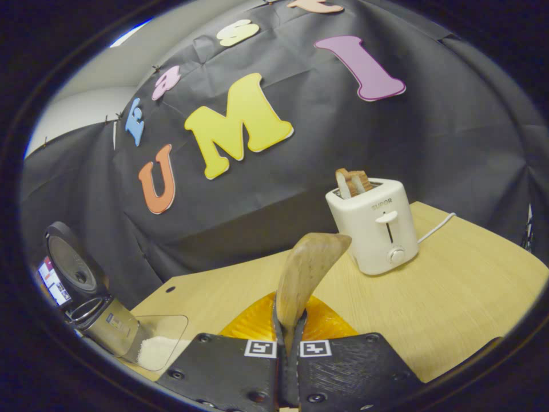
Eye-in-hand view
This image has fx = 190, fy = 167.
Q1. What's the length of the vector from the toaster at column 377, row 226 to pixel column 409, row 251 (centimeters)? Just the number.
A1. 9.5

Q2. Compared with the toaster at column 377, row 226, is pixel column 257, row 123 farther from the camera? Answer yes or no.
A2. yes

Q3. Report the depth value at pixel column 223, row 142. [centimeters] Just the number.
A3. 58.4

Q4. Looking at this photo, what's the depth of pixel column 412, row 278 (centimeters)? Just the number.
A4. 23.0

